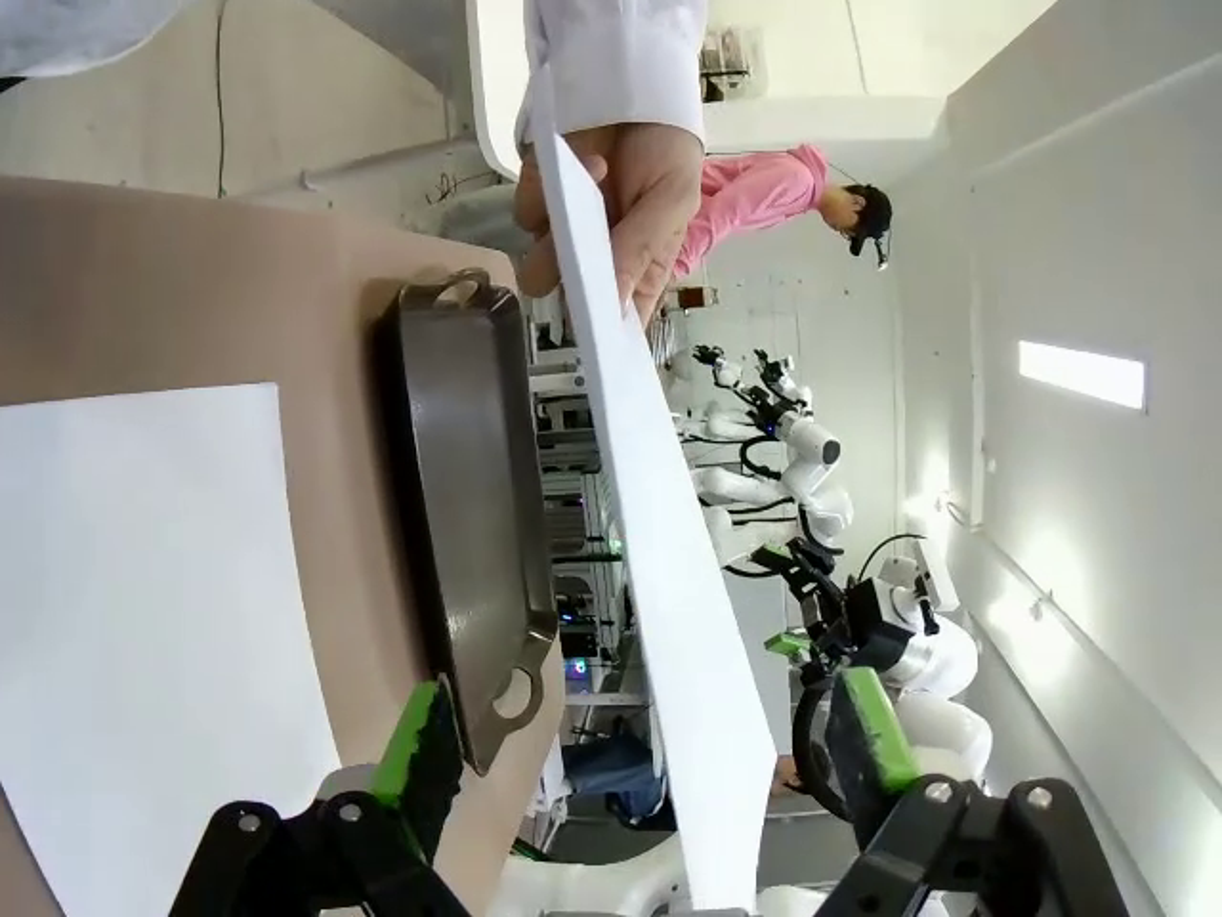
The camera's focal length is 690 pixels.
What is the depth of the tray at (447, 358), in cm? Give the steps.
Physical span: about 39.7 cm
Opposite edges: (440, 286), (498, 747)
Apparent span = sqrt((498 - 440)^2 + (747 - 286)^2) = 465 px
Distance = focal length * physical span / apparent span = 690 * 39.7 / 465 = 58.9 cm
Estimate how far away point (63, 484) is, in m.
0.195
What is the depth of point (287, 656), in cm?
32.7
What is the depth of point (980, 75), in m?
2.559
